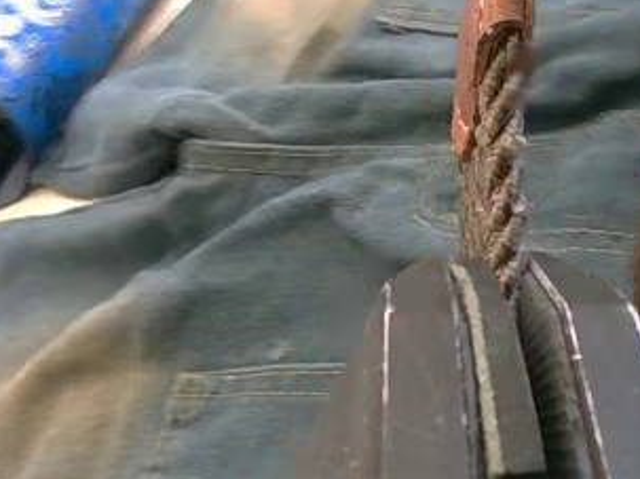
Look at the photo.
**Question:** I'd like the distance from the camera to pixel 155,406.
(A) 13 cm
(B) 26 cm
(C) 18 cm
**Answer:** B

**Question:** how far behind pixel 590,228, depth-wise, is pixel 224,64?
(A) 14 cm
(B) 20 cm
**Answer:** B

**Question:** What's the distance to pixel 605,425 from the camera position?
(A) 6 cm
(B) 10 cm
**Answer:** A

